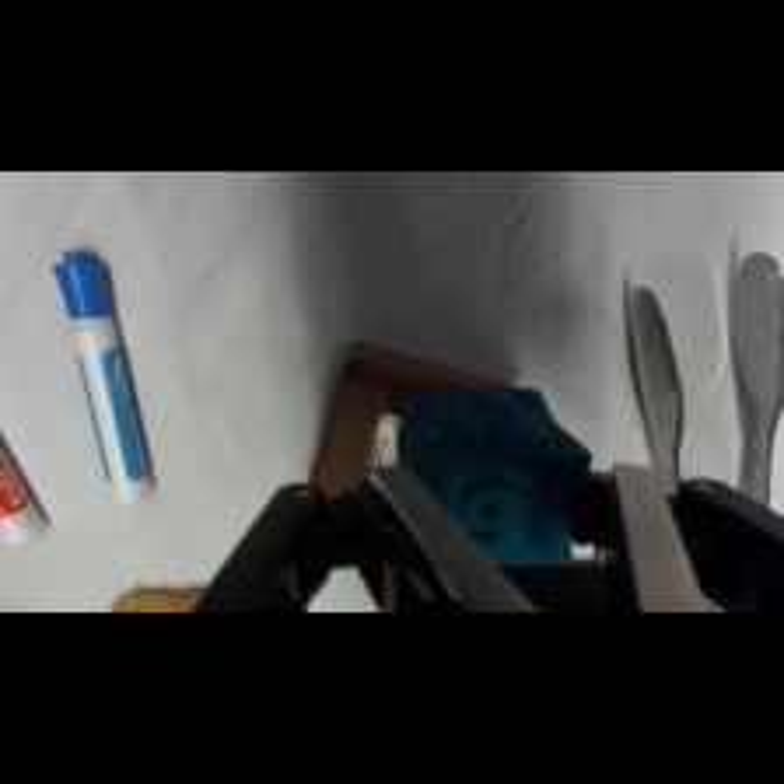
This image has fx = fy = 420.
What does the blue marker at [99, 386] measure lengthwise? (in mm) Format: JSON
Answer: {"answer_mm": 121}
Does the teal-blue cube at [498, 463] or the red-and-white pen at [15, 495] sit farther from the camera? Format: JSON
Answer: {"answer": "red-and-white pen"}
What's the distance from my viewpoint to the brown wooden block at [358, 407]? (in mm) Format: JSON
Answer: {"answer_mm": 178}
